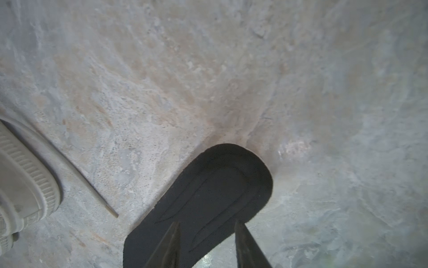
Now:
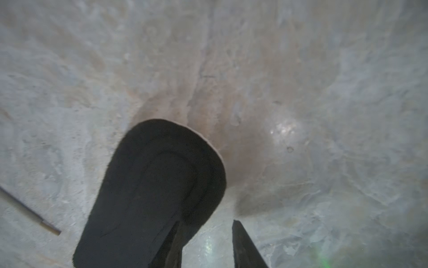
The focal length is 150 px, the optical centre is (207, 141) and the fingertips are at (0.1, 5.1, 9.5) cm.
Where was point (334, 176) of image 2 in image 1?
[351, 199]
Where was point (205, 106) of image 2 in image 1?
[261, 137]
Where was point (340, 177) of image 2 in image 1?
[357, 200]
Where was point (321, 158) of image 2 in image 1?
[343, 184]
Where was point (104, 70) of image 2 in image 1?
[193, 104]
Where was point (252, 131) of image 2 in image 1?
[293, 158]
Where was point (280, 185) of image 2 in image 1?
[308, 201]
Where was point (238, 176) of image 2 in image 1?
[277, 189]
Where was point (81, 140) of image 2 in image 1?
[160, 147]
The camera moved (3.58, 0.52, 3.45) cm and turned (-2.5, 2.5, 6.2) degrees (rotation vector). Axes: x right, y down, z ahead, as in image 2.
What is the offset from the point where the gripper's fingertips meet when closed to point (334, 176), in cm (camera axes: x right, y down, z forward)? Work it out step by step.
Match in image 1: (351, 199)
Lens distortion: small
With the camera's turn undone = (351, 199) rotated by (2.5, -2.5, -6.2) degrees = (342, 175)
Parallax in x = 342 - 334 = 8 px, too small to triangulate
Depth ≈ 8.2 cm
Right of the camera = (x - centre x) · depth / focal length = (334 - 207) · 8.2 / 150 = 6.9 cm
Down from the camera = (y - centre y) · depth / focal length = (176 - 141) · 8.2 / 150 = 1.9 cm
Offset = (right, down, depth) - fingertips = (6.9, 1.9, 8.2) - (0.1, 5.1, 9.5) = (6.8, -3.2, -1.3) cm
Would the fingertips close on that exact spot? no
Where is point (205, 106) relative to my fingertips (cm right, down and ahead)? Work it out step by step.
Match in image 1: (261, 137)
Lens distortion: small
With the camera's turn undone = (261, 137) rotated by (2.5, -2.5, -6.2) degrees = (253, 125)
Parallax in x = 253 - 205 = 48 px
Pixels from centre = 253 - 207 = 46 px
Depth = (focal length · move right - pixels from centre · move ahead) / parallax = (150 · 3.58 - 46 · 3.45) / 48 = (537 - 158.7) / 48 = 378.3 / 48 = 7.9 cm
Right of the camera = (x - centre x) · depth / focal length = (205 - 207) · 7.9 / 150 = -0.1 cm
Down from the camera = (y - centre y) · depth / focal length = (106 - 141) · 7.9 / 150 = -1.8 cm
Offset = (right, down, depth) - fingertips = (-0.1, -1.8, 7.9) - (0.1, 5.1, 9.5) = (-0.2, -6.9, -1.6) cm
Would the fingertips close on that exact spot? no
